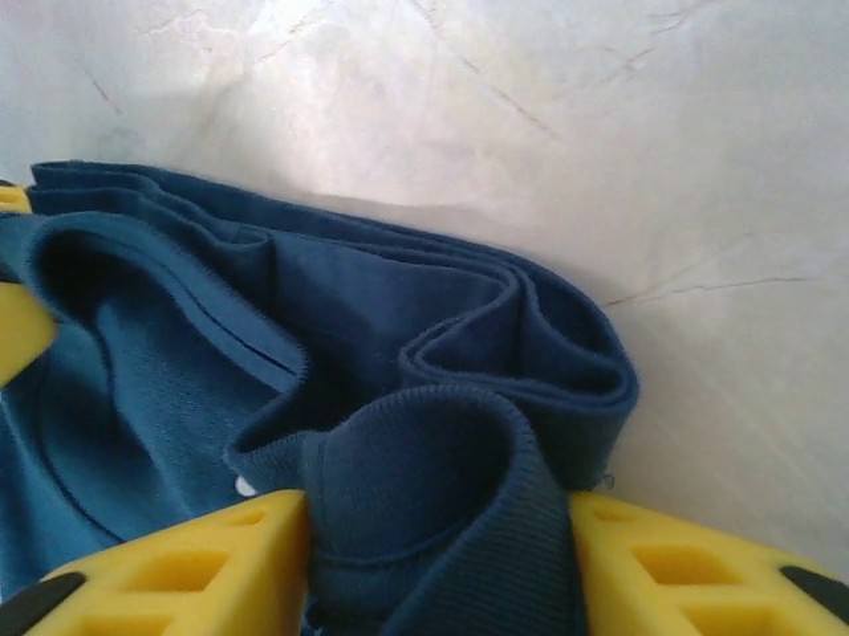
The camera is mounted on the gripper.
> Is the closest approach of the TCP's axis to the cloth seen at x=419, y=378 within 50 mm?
Yes.
